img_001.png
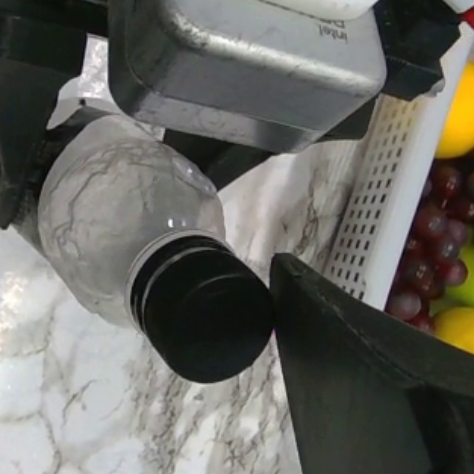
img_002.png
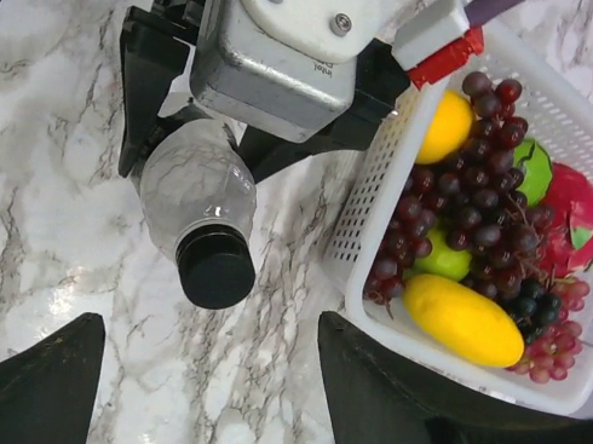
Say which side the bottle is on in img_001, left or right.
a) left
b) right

a

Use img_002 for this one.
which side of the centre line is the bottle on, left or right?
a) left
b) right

a

